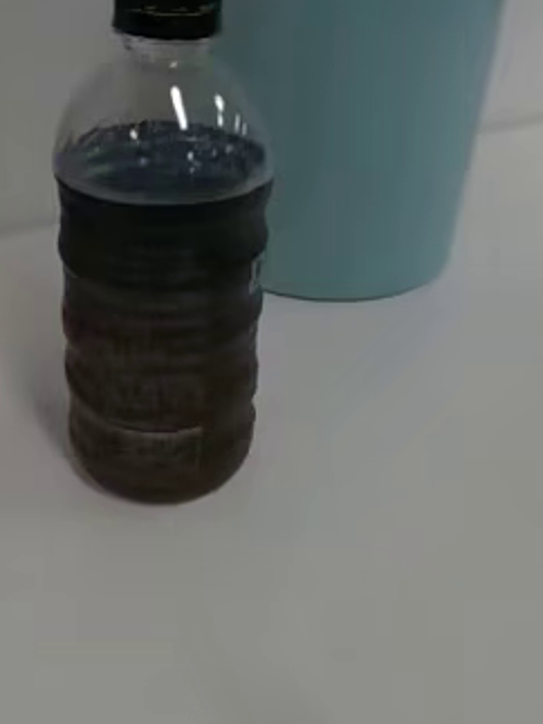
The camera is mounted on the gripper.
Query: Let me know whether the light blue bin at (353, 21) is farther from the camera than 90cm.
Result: no
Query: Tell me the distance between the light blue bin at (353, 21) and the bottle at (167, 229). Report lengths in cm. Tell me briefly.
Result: Best guess: 16.4cm.
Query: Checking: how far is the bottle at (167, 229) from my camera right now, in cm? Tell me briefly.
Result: Depth: 25.6cm.
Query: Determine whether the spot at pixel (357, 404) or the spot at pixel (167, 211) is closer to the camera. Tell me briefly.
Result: It looks like the spot at pixel (167, 211) is nearer.
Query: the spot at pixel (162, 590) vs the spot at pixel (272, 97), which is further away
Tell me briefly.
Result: I think the spot at pixel (272, 97).
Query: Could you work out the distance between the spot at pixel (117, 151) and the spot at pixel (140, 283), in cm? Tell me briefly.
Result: 4.0cm
